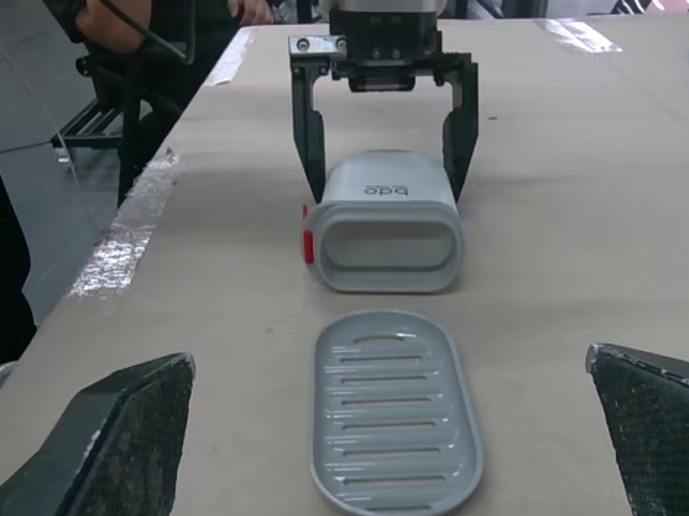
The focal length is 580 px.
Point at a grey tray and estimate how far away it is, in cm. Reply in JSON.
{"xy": [392, 417], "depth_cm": 19.7}
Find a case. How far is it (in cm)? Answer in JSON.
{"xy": [386, 222], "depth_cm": 24.4}
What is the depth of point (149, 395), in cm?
8.0
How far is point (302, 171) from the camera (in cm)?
36.7
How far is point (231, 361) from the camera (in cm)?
22.7
